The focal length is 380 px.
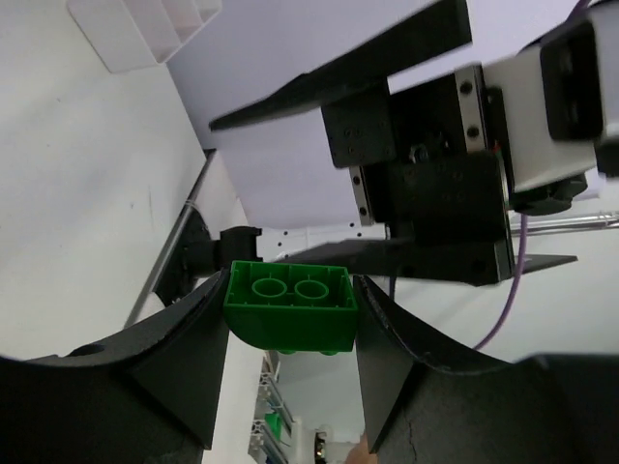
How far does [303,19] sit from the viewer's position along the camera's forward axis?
636mm

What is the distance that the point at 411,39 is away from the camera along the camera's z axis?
6.33 inches

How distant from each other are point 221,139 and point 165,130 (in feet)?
0.593

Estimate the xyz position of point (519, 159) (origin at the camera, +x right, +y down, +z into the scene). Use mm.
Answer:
(97, -34, 173)

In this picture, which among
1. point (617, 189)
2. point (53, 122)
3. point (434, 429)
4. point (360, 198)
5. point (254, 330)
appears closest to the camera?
point (434, 429)

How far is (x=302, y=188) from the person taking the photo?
880 mm

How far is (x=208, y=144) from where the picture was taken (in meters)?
0.810

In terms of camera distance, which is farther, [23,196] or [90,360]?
[23,196]

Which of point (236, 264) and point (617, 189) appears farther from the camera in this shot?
point (617, 189)

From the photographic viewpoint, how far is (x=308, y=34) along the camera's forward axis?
650mm

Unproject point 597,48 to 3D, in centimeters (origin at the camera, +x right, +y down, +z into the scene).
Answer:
(9.9, -6.4, 12.9)

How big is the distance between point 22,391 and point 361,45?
0.570 feet

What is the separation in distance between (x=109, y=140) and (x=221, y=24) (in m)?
0.307

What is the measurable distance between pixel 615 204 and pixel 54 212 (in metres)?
1.015

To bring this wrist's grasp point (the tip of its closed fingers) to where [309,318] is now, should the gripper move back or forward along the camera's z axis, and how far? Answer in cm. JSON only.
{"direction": "back", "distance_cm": 1.8}

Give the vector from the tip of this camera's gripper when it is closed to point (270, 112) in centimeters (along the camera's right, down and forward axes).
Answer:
(-1.2, -7.5, 2.8)

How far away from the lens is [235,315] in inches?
5.05

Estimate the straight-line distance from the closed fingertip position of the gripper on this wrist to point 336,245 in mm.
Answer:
66

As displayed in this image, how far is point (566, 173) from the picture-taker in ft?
0.548

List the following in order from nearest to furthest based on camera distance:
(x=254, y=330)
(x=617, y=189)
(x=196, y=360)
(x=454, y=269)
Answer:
(x=196, y=360)
(x=254, y=330)
(x=454, y=269)
(x=617, y=189)

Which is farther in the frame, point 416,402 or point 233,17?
point 233,17

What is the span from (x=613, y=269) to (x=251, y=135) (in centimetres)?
97.4

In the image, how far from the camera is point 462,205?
18.6cm

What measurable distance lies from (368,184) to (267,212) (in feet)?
2.354

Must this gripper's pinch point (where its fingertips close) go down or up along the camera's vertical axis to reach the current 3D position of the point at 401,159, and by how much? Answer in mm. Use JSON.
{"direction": "up", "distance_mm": 59}

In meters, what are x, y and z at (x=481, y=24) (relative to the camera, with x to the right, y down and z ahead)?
(0.280, -0.340, 0.606)

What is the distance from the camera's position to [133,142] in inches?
21.24
